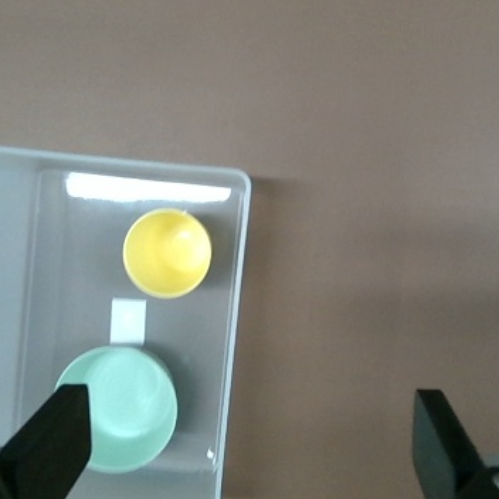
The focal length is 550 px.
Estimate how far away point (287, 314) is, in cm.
56.4
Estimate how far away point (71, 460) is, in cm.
13.8
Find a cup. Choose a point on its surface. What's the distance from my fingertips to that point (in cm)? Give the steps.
Where the fingertips would meet: at (253, 419), depth ≈ 16.4 cm
Cup: at (131, 386), depth ≈ 56.4 cm
Forward = object depth − fingertip depth = 56.4 − 16.4 = 40.0 cm
Right of the fingertips ≈ -15.1 cm
Down from the fingertips ≈ 11.8 cm
Distance = √(forward² + right² + down²) = √(40.0² + (-15.1)² + 11.8²) = 44.4 cm
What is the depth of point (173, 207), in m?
0.56
